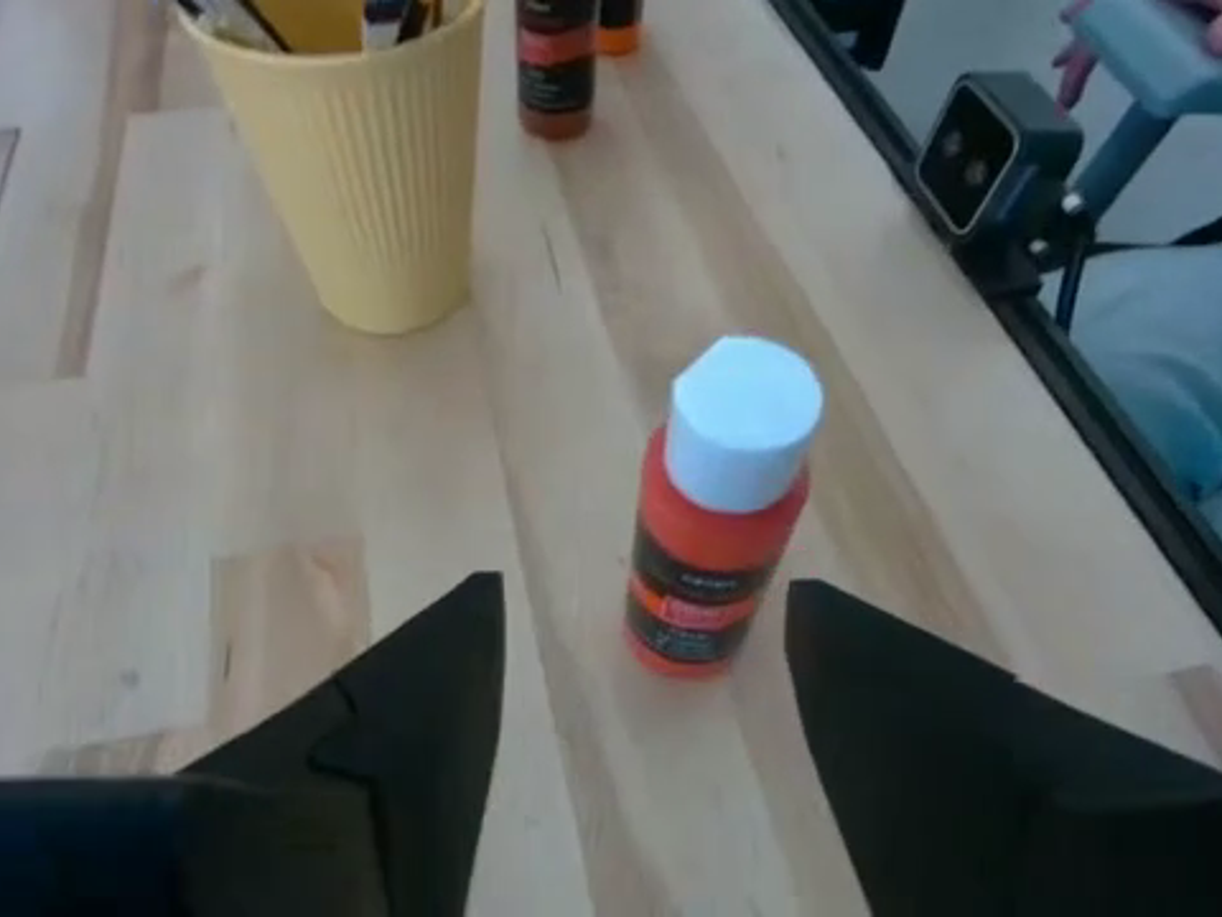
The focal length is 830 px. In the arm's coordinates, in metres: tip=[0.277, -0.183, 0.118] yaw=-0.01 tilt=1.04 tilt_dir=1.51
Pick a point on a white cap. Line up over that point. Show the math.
White cap: at (744, 419)
Where the gripper would land: (576, 846)
Gap right in the picture ≈ 0.022 m
Gap up in the picture ≈ 0.044 m
Picture right, in the arm's axes = (cos(yaw), sin(yaw)) = (cos(-0.01), sin(-0.01)) = (1.000, -0.010)
Picture up, in the arm's axes = (-sin(yaw), cos(yaw)) = (0.010, 1.000)
Move = gap right * picture right + gap up * picture up = 0.022 * (1.000, -0.010) + 0.044 * (0.010, 1.000) = (0.022, 0.044) m
Goal = tip + move = (0.277, -0.183) + (0.022, 0.044) = (0.299, -0.139) m
Length of the move = sqrt(0.022^2 + 0.044^2) = 0.049 m
Already lined up (within 0.02 m)? 0.049 >= 0.02, so no
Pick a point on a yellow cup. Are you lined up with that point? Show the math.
Yellow cup: at (370, 154)
Where the gripper would land: (576, 846)
Gap right in the picture ≈ -0.063 m
Gap up in the picture ≈ 0.151 m
Picture right, in the arm's axes = (cos(yaw), sin(yaw)) = (cos(-0.01), sin(-0.01)) = (1.000, -0.010)
Picture up, in the arm's axes = (-sin(yaw), cos(yaw)) = (0.010, 1.000)
Move = gap right * picture right + gap up * picture up = -0.063 * (1.000, -0.010) + 0.151 * (0.010, 1.000) = (-0.061, 0.152) m
Goal = tip + move = (0.277, -0.183) + (-0.061, 0.152) = (0.216, -0.031) m
Length of the move = sqrt((-0.061)^2 + 0.152^2) = 0.164 m
Lined up (within 0.02 m)? 0.164 >= 0.02, so no
